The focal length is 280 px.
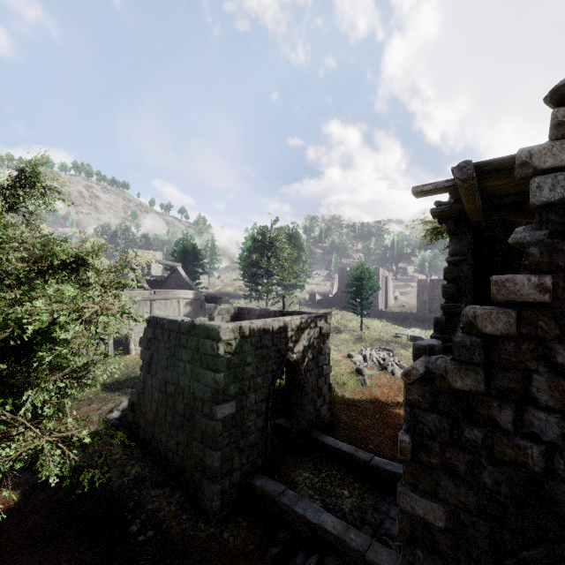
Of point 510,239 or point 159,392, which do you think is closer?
point 510,239

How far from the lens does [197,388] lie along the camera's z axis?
798cm

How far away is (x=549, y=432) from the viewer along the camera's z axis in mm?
3447

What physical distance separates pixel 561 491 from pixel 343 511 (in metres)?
6.27

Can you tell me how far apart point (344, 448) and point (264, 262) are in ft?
55.5

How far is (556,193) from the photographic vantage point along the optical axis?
341 centimetres

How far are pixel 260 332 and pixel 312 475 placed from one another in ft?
16.8

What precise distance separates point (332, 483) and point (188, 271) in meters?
31.7

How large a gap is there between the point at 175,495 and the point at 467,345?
8.84 metres

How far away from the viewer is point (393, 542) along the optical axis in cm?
654

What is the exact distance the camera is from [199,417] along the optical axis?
792 cm

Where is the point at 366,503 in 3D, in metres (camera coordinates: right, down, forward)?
(2.48, 6.51, 8.32)

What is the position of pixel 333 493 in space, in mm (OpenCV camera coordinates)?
(1546, 6411, 8602)

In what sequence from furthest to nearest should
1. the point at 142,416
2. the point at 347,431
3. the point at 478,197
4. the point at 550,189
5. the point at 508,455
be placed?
the point at 347,431
the point at 142,416
the point at 478,197
the point at 508,455
the point at 550,189

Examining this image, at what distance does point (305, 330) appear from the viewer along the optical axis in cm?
1067

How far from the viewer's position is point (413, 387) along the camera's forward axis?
444 cm

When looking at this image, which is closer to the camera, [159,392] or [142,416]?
[159,392]

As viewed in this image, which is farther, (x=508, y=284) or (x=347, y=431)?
(x=347, y=431)

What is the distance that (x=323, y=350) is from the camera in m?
11.6

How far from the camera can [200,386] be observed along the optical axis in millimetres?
7891

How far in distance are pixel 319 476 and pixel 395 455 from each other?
3321 millimetres

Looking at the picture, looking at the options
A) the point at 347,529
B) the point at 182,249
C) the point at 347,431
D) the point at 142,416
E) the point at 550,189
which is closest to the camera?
the point at 550,189

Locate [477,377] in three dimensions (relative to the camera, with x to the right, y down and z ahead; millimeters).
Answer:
(2676, 1304, 3883)
